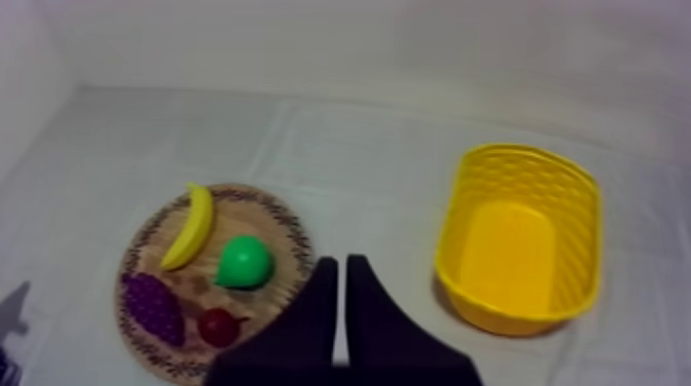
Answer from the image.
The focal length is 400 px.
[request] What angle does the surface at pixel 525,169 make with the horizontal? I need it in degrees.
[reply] 84
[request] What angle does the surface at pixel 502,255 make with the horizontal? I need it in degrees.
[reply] 0
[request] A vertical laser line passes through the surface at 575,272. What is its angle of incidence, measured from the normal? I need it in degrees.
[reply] 77
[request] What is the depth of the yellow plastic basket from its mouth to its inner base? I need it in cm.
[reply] 10.4
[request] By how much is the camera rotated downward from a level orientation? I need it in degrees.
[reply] 53
